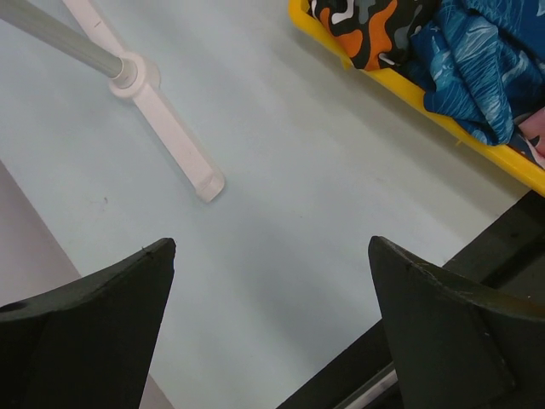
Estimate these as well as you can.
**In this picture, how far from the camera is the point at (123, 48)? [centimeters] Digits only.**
40.1

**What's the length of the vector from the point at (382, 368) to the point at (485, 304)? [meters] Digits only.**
0.290

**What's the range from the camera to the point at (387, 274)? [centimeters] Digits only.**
12.5

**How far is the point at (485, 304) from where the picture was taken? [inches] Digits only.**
2.9

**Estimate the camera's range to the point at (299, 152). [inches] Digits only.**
13.6

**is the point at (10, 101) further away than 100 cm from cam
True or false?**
False.

